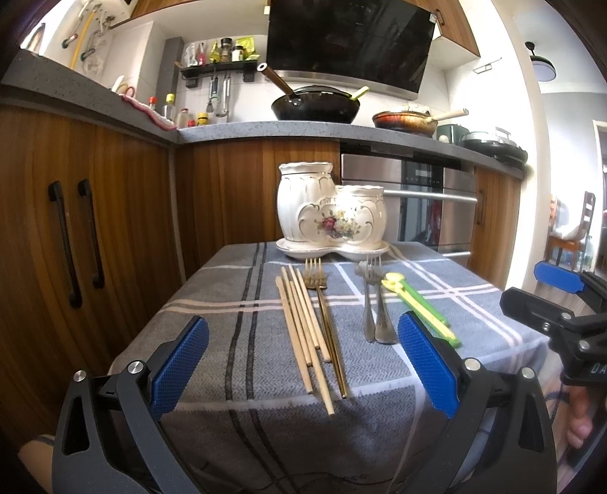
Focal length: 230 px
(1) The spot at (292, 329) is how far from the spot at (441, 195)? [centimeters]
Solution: 70.0 cm
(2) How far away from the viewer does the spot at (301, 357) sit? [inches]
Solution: 6.2 in
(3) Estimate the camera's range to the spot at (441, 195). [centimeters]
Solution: 65.9 cm
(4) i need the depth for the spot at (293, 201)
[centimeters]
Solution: 33.4 cm
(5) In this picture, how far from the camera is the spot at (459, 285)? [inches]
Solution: 10.3 in
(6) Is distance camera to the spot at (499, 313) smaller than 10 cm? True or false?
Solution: false
